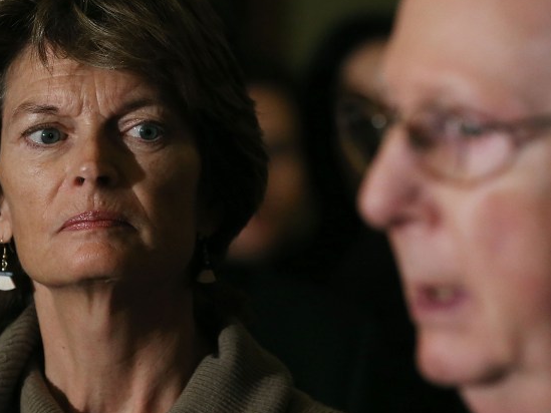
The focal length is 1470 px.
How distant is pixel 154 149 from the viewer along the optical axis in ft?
10.2

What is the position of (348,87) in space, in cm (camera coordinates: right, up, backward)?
(30, 50, -612)

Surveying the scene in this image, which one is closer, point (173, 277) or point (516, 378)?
point (516, 378)

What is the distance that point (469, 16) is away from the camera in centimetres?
199

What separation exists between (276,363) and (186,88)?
2.24 ft

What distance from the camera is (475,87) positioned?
1.98m

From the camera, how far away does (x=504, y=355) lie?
1987 millimetres

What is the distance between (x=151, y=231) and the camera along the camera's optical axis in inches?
121

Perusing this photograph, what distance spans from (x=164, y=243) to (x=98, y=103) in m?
0.32

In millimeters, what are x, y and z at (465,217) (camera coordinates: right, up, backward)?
(257, -14, -1992)

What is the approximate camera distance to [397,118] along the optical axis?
2.10 metres

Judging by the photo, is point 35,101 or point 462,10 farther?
point 35,101

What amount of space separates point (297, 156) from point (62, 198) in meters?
2.98

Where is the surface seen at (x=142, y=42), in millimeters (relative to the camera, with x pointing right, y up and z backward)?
(-282, 347, -3119)

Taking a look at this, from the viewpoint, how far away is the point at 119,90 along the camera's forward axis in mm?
3083

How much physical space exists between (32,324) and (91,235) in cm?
48

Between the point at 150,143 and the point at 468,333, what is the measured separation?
1.27 metres

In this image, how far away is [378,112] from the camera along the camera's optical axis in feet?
8.50

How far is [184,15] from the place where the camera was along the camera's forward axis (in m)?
3.20

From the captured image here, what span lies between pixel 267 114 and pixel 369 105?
277 centimetres

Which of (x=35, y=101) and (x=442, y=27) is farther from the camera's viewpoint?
(x=35, y=101)
